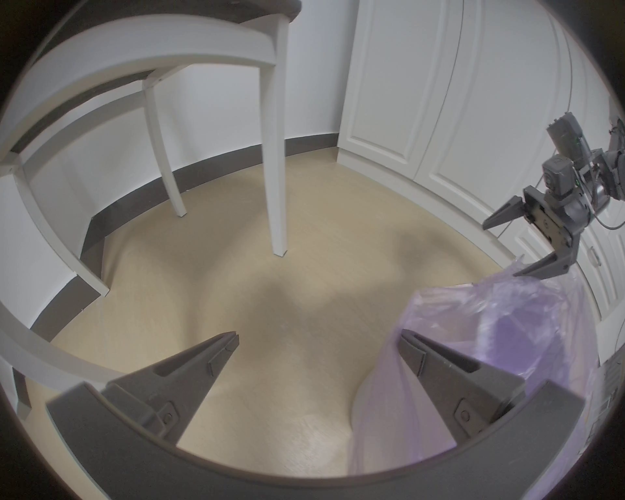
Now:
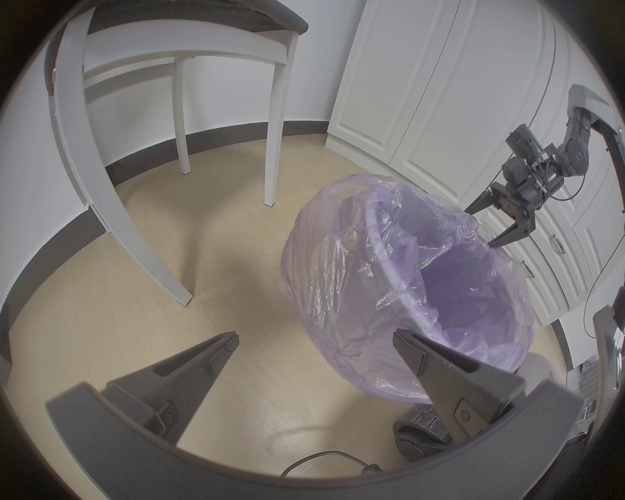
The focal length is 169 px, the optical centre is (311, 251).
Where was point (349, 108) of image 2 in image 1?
[361, 117]
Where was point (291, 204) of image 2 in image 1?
[307, 250]
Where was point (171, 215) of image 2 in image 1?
[166, 277]
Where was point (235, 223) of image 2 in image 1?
[239, 286]
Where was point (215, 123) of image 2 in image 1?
[209, 151]
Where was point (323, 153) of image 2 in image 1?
[336, 171]
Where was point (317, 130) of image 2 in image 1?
[325, 144]
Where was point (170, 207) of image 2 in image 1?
[164, 264]
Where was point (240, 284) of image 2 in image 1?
[254, 374]
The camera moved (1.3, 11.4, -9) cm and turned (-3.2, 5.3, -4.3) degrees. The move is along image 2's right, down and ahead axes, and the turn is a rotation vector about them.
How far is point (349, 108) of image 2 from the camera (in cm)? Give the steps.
Same point in image 1: (361, 117)
Lens distortion: too large to triangulate
Depth ≈ 66.0 cm
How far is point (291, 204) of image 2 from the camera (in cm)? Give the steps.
Same point in image 1: (307, 250)
Lens distortion: small
With the camera's turn undone = (307, 250) rotated by (3.2, -5.3, 4.3) degrees = (292, 240)
Shift in y = 240 - 204 = 36 px
Pixels from centre = 240 - 251 = -11 px
Depth = (focal length × move down - pixels from centre × move ahead) / shift = (169 × 11.4 - (-11) × (-9)) / 36 = (1926.6 - 99) / 36 = 1827.6 / 36 = 50.8 cm
